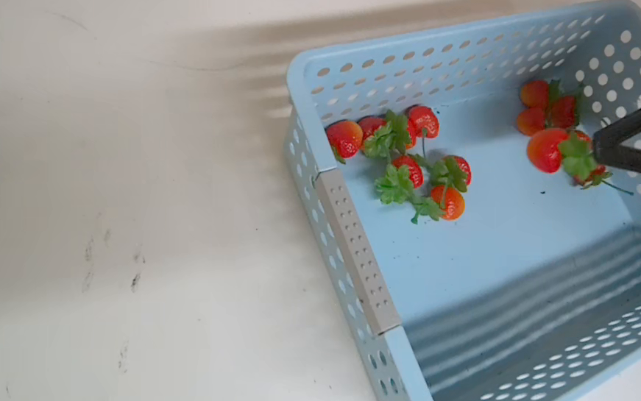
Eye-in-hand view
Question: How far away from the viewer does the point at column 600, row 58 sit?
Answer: Around 0.392 m.

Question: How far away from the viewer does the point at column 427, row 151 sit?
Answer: Around 0.367 m.

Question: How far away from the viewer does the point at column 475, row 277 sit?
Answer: Around 0.340 m.

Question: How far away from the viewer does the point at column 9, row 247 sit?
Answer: Around 0.279 m.

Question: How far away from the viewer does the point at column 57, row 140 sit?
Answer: Around 0.307 m.

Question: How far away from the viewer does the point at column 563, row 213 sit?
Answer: Around 0.380 m.

